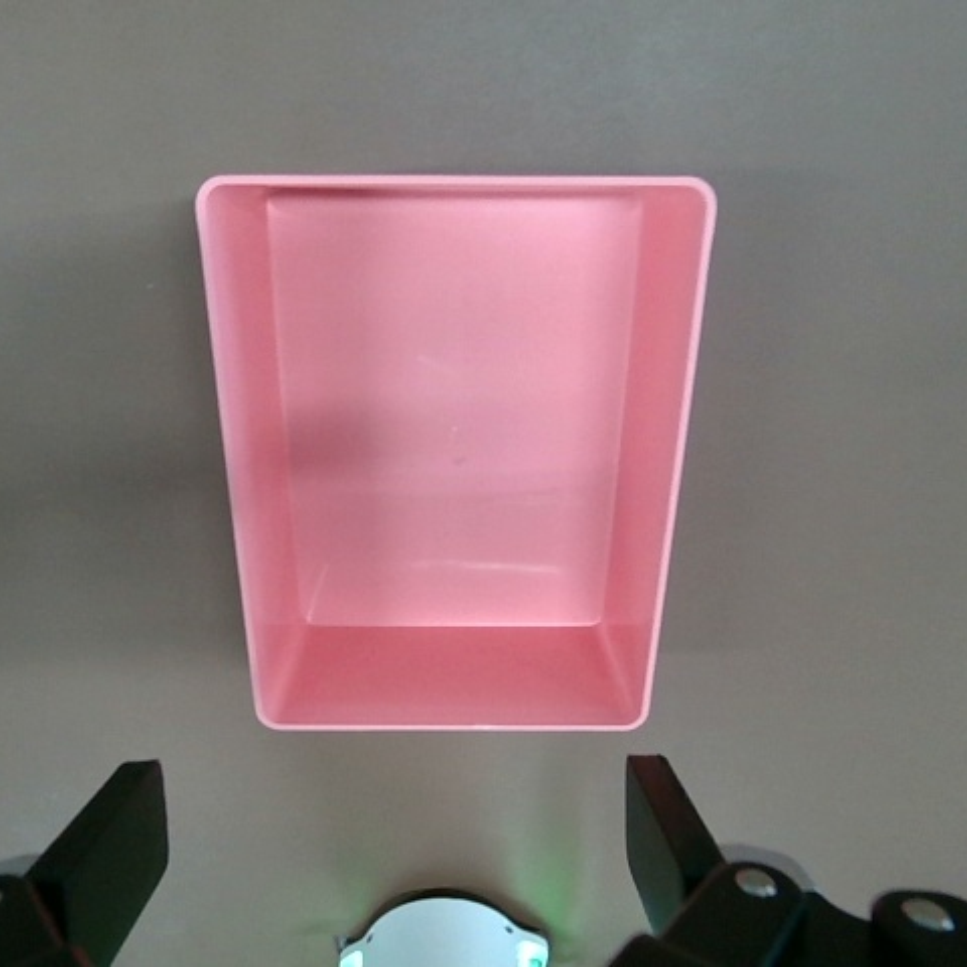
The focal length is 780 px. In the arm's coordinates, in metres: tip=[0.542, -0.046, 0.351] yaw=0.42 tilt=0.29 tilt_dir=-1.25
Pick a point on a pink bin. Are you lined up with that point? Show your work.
Pink bin: at (456, 456)
Spot straight below the gripper: (440, 361)
Gap right in the image ≈ 0.010 m
Gap up in the image ≈ -0.064 m
Image right, in the arm's axes = (cos(yaw), sin(yaw)) = (cos(0.42), sin(0.42)) = (0.913, 0.408)
Image up, in the arm's axes = (-sin(yaw), cos(yaw)) = (-0.408, 0.913)
Move = gap right * image right + gap up * image up = 0.010 * (0.913, 0.408) + (-0.064) * (-0.408, 0.913) = (0.035, -0.054) m
New position = tip + move = (0.542, -0.046) + (0.035, -0.054) = (0.577, -0.100) m
Length of the move = sqrt(0.035^2 + (-0.054)^2) = 0.064 m
Lined up (within 0.02 m)? 0.064 >= 0.02, so no
